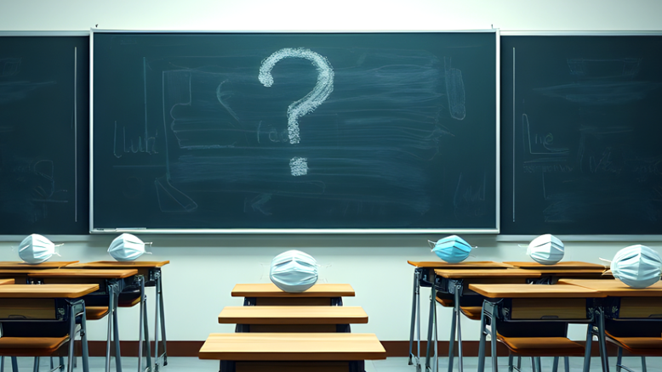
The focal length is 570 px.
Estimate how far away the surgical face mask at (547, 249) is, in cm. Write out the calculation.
Edge pixels: (526, 250), (564, 250)
Real span: about 24.2 cm
Span in pixels = 564 - 526 = 38 px
Distance = focal length * real span / span in pixels = 570 * 24.2 / 38 = 363.0 cm
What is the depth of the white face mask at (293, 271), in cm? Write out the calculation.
Edge pixels: (269, 271), (318, 271)
Real span: about 22.7 cm
Span in pixels = 318 - 269 = 49 px
Distance = focal length * real span / span in pixels = 570 * 22.7 / 49 = 264.1 cm
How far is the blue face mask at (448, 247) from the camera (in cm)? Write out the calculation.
Edge pixels: (431, 248), (472, 248)
Real span: about 28.3 cm
Span in pixels = 472 - 431 = 41 px
Distance = focal length * real span / span in pixels = 570 * 28.3 / 41 = 393.4 cm
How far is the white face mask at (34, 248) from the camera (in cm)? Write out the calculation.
Edge pixels: (18, 249), (54, 249)
Real span: about 24.2 cm
Span in pixels = 54 - 18 = 36 px
Distance = focal length * real span / span in pixels = 570 * 24.2 / 36 = 383.2 cm
